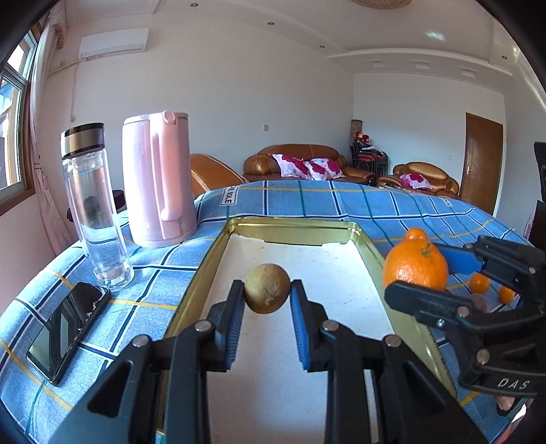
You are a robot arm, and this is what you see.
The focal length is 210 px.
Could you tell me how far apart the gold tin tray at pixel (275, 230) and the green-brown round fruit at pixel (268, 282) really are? ~8.3 inches
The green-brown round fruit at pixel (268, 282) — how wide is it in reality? ~1.0 inches
